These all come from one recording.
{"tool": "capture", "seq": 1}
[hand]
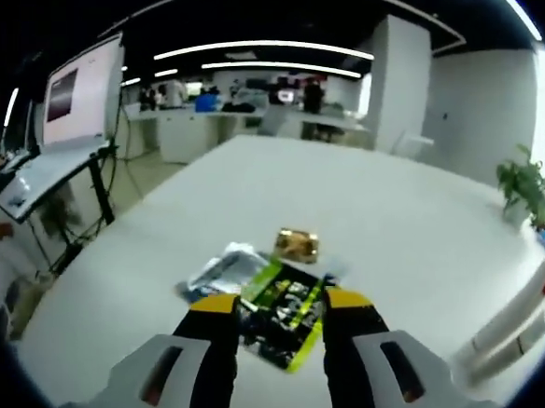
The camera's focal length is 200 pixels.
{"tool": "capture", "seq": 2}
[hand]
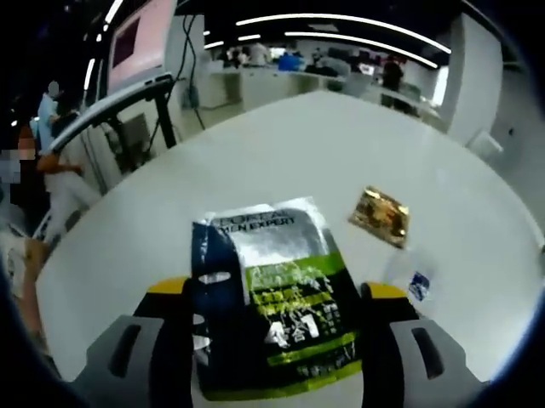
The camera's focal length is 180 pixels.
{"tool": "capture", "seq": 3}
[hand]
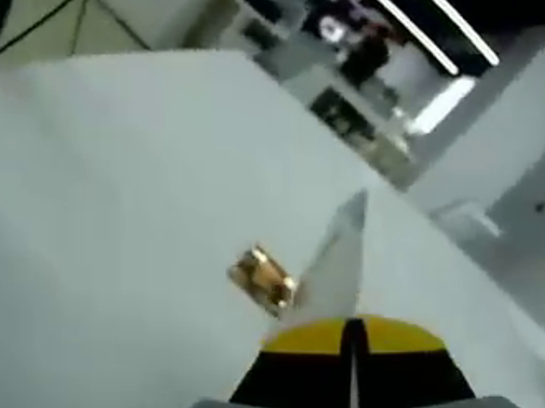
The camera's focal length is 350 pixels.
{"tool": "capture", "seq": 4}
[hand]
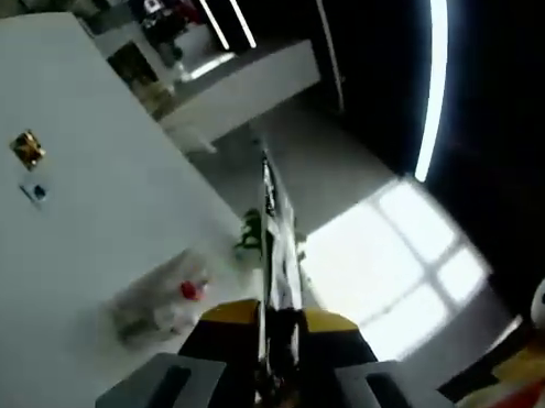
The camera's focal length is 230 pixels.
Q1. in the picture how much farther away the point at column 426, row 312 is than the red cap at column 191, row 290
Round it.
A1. 1.6m

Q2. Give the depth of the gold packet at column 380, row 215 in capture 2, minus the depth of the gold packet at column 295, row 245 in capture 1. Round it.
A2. -0.1m

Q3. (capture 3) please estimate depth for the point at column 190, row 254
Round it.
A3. 0.3m

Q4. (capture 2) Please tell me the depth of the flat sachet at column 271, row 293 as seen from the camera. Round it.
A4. 0.1m

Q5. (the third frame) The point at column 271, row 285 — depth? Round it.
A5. 0.3m

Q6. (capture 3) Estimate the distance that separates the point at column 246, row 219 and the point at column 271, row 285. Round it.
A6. 0.1m

